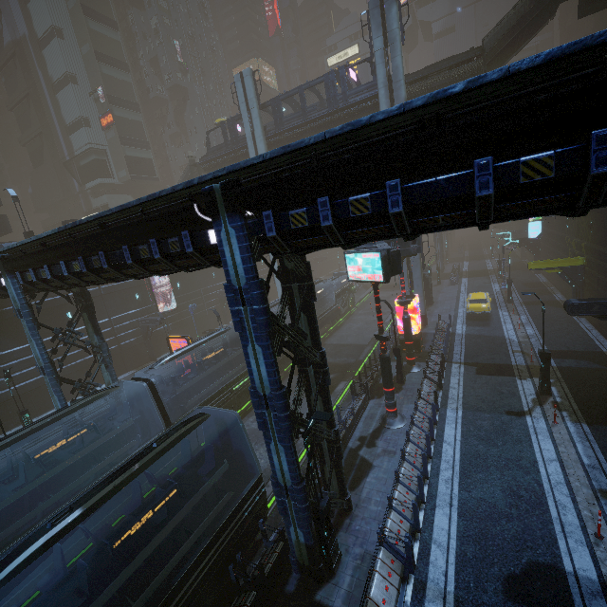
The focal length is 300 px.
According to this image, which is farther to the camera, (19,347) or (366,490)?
(19,347)

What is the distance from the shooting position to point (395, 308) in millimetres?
37594

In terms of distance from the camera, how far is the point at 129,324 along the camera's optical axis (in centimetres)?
3178

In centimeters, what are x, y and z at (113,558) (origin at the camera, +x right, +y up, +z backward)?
(-515, -690, -823)

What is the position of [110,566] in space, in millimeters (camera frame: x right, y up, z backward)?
(-5088, -6938, -8000)

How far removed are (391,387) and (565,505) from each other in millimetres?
7408

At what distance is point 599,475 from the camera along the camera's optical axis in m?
11.3

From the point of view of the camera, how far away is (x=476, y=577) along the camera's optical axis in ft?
29.3

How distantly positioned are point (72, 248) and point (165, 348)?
27.5 meters

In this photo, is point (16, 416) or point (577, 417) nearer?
point (577, 417)

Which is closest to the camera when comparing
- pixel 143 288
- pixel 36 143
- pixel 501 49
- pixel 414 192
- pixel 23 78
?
pixel 414 192

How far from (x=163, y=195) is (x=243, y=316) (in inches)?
140

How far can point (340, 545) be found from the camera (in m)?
10.5

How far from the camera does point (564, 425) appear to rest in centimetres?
1399

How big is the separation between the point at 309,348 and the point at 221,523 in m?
6.34

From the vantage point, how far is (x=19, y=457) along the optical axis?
64.1ft

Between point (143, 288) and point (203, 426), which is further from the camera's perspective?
point (143, 288)

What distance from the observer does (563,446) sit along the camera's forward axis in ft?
42.1

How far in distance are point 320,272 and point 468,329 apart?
47703 mm

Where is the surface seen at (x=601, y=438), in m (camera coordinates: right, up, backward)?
(12.66, -5.74, -12.88)

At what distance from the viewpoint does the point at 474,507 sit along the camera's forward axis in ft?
35.9

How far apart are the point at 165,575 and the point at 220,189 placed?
33.6 feet

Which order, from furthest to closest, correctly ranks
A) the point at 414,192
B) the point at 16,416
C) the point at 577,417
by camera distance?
the point at 16,416, the point at 577,417, the point at 414,192
